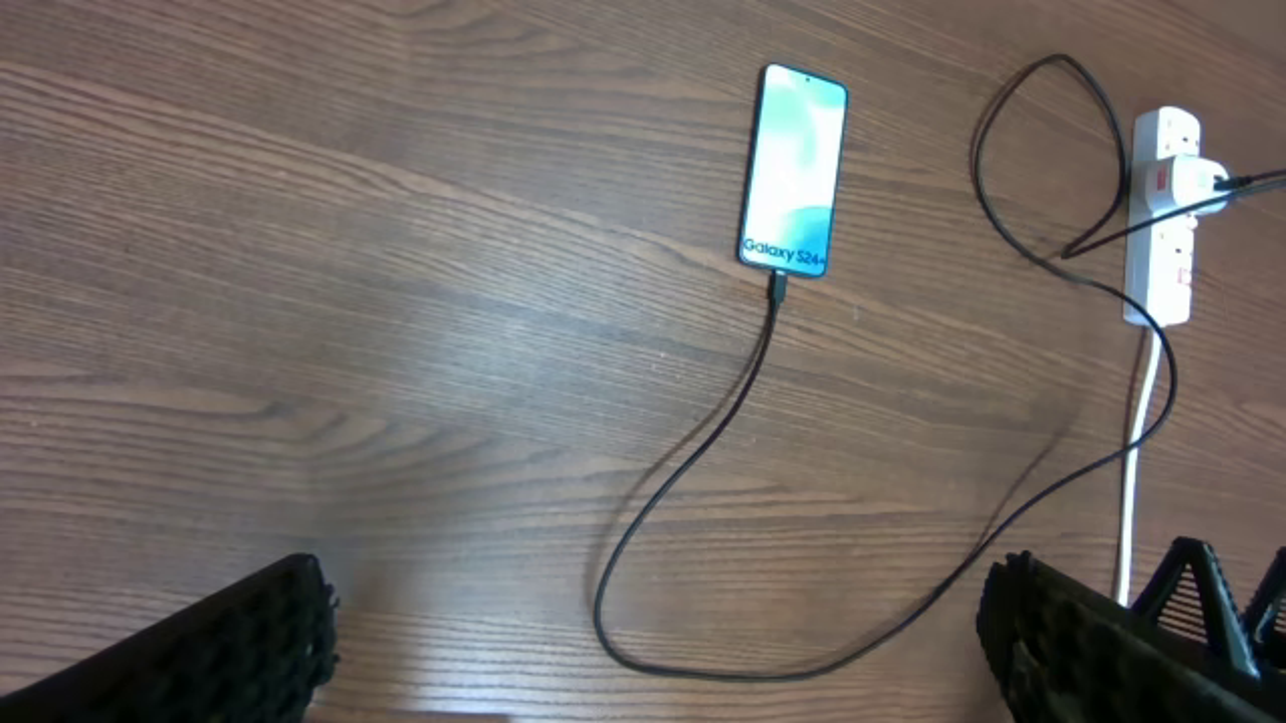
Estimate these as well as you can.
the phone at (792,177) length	153mm
